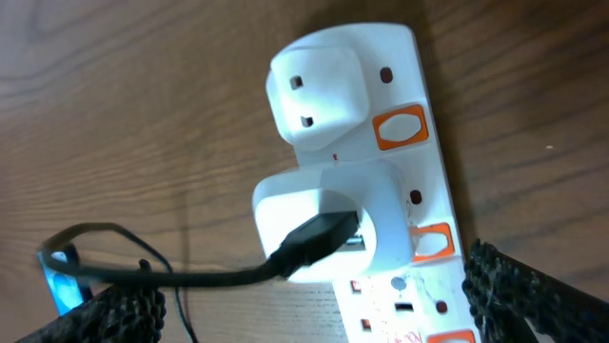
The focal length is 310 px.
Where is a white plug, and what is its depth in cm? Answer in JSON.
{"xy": [320, 103], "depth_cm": 13.9}
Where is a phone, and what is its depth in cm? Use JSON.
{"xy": [70, 292], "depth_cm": 35.0}
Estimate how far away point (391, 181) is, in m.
0.111
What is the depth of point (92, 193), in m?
0.294
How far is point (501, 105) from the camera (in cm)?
13.5
